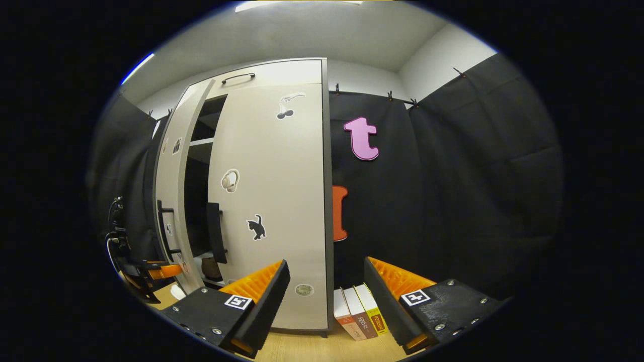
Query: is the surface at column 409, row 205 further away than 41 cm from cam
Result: yep
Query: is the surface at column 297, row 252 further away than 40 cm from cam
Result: nope
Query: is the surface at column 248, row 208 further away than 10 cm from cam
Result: yep
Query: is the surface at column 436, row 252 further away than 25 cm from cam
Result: yep
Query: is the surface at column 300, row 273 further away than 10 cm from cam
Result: yep
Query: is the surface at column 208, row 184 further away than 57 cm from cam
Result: nope
